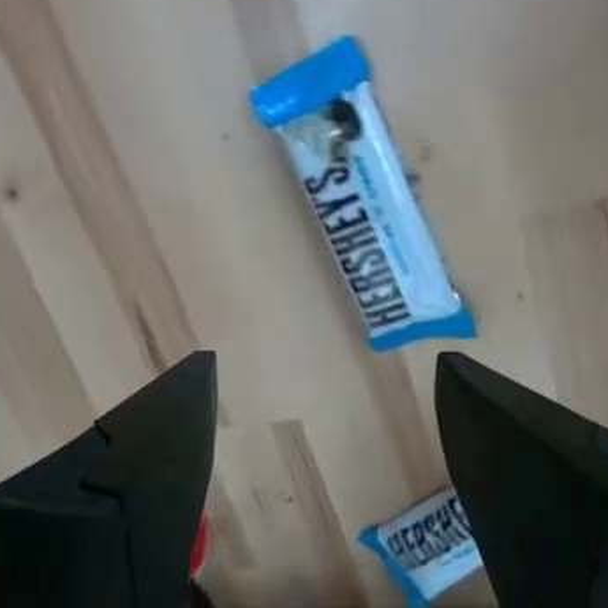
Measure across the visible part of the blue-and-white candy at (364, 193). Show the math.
Real size ≈ 9.2 cm
Endpoints: (298, 60), (436, 337)
Apparent size = sqrt((436 - 298)^2 + (337 - 60)^2) = 309 px
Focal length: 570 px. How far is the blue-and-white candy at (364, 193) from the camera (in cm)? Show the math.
Depth = focal length * real size / apparent size = 570 * 9.2 / 309 = 17.0 cm
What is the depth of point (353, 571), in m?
0.232
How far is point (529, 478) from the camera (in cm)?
7.6
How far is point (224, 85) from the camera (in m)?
0.174
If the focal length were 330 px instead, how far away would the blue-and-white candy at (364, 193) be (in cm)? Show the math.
Depth = focal length * real size / apparent size = 330 * 9.2 / 309 = 9.8 cm
